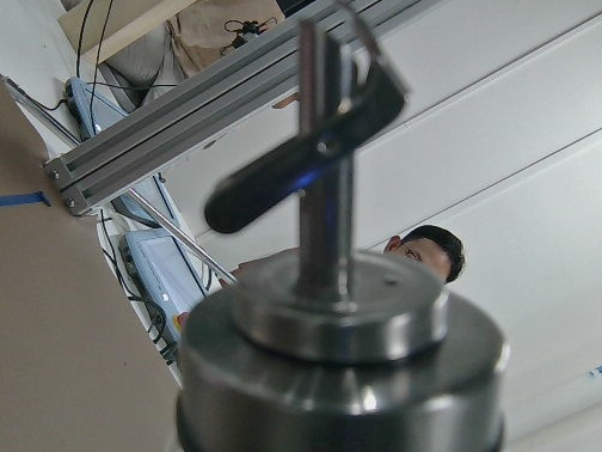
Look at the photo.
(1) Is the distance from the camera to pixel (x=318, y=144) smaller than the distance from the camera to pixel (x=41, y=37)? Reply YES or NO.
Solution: YES
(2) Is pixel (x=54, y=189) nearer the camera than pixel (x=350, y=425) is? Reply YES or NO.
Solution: NO
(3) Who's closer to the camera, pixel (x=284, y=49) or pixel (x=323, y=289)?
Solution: Pixel (x=323, y=289) is nearer.
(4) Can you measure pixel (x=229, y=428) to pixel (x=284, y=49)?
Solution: I'd say 44.2 cm.
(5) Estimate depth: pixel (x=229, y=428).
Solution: The camera is 15.6 cm from pixel (x=229, y=428).
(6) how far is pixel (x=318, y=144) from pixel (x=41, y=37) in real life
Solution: approx 105.9 cm
